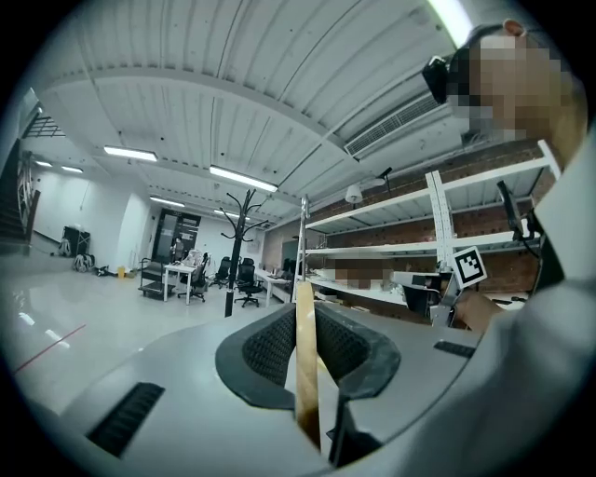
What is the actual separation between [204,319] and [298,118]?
3.431m

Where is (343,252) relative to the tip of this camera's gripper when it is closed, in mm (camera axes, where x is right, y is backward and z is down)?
(485, -1441, 113)

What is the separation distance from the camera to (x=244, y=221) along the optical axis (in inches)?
39.68

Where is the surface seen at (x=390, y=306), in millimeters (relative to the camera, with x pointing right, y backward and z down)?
(1139, -1479, 874)

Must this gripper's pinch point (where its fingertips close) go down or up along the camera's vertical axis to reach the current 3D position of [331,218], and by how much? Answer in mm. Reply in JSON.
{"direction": "up", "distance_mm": 309}

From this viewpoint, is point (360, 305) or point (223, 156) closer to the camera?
point (360, 305)

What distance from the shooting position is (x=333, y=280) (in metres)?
1.871

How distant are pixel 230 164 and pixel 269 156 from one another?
866 mm

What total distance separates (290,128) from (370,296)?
217.2 cm

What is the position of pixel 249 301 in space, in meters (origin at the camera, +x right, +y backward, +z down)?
(-1.391, -3.553, 1.765)

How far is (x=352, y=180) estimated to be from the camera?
2.523m

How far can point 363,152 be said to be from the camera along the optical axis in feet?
5.038

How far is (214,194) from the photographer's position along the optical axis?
382.2 centimetres

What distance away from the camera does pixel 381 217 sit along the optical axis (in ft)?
5.144

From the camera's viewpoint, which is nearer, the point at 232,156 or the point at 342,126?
the point at 342,126

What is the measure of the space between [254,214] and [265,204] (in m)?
0.950

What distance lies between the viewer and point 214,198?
13.809ft

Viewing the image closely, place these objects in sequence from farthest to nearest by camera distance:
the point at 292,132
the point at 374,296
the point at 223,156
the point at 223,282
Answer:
the point at 223,282
the point at 223,156
the point at 292,132
the point at 374,296

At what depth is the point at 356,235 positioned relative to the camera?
2.206m

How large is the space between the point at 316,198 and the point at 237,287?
9.893 ft

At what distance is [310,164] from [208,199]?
3.863 m

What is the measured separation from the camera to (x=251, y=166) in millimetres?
2464

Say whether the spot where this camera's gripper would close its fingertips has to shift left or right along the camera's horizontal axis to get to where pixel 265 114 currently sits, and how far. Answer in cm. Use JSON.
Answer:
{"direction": "left", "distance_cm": 36.9}

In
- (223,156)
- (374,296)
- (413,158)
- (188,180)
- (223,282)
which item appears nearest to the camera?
(374,296)

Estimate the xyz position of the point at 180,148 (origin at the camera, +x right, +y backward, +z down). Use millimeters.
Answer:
(-2185, -1851, -1627)

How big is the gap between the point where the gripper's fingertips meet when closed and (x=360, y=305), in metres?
2.129

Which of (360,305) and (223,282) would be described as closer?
(360,305)
